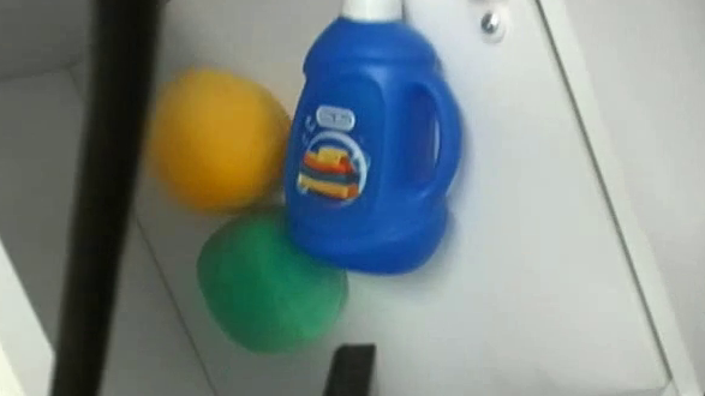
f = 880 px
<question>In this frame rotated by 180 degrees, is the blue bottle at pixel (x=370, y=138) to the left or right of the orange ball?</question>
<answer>left</answer>
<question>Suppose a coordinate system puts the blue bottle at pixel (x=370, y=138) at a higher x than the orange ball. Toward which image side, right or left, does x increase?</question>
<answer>right</answer>
